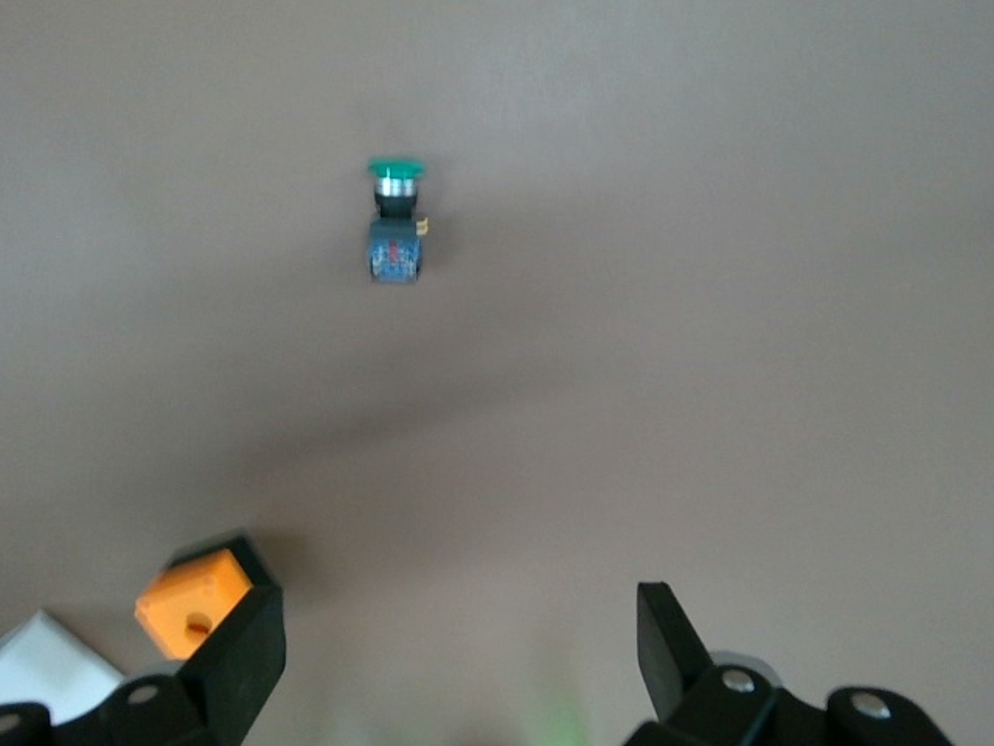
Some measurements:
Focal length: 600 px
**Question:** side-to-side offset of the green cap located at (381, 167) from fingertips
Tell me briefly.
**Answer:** Estimate: 68 millimetres to the left.

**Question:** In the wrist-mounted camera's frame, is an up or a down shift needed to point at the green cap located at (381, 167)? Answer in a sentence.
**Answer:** Move up in the image.

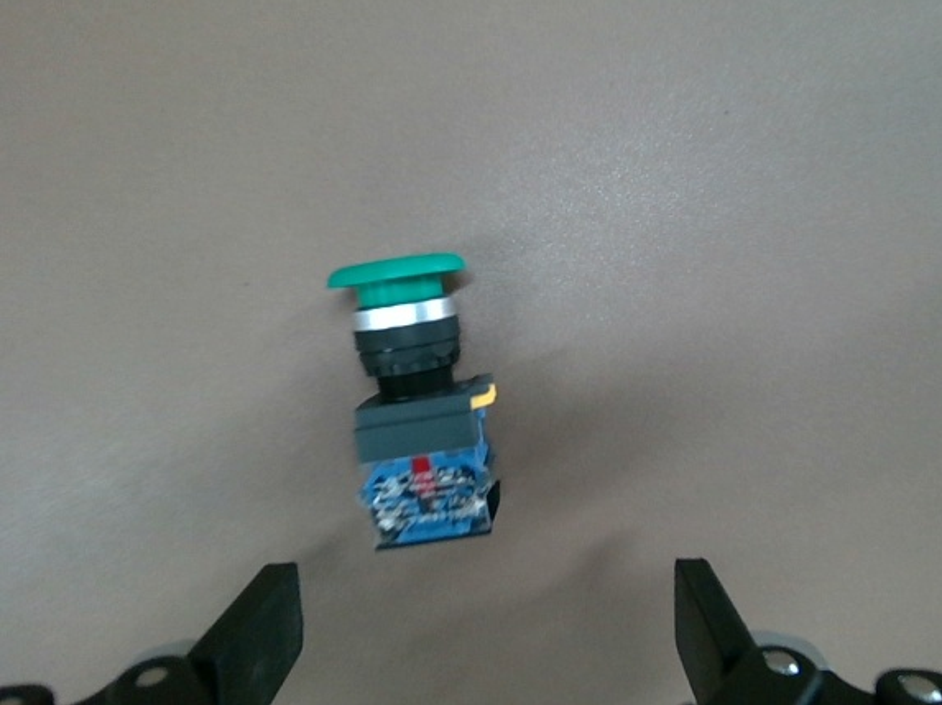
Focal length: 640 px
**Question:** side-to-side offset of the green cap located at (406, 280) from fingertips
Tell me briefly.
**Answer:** Estimate: 24 millimetres to the left.

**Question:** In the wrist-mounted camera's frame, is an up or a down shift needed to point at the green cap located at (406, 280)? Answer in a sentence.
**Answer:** Move up in the image.

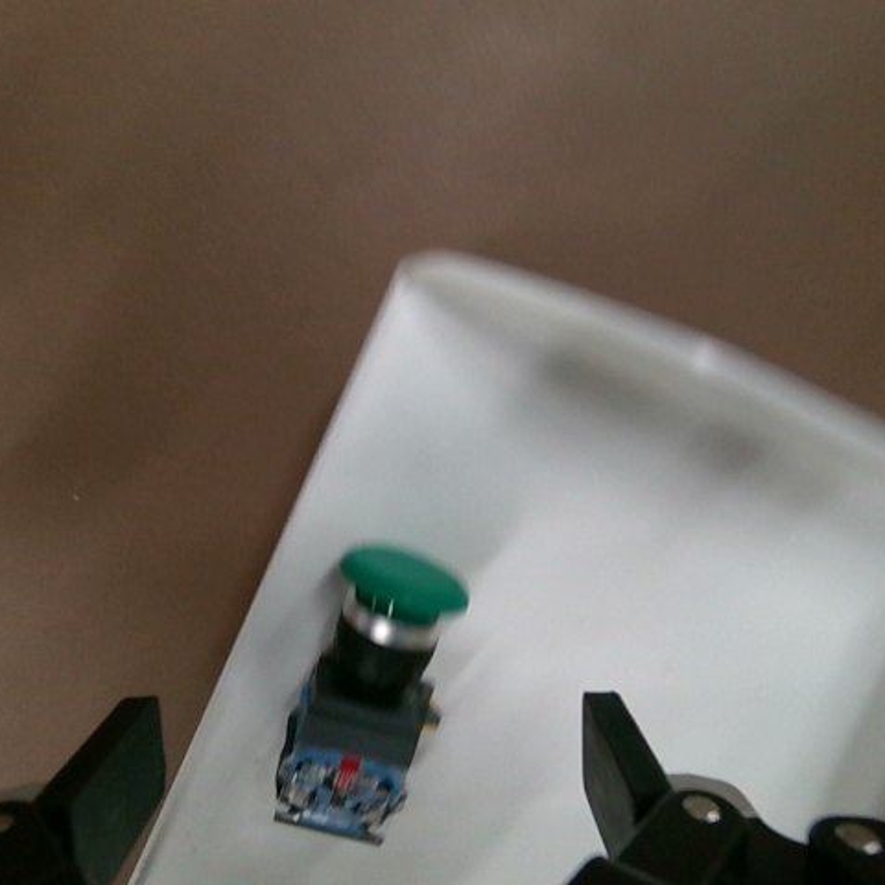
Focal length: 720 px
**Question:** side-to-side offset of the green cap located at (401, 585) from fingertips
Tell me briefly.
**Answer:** Estimate: 5 millimetres to the right.

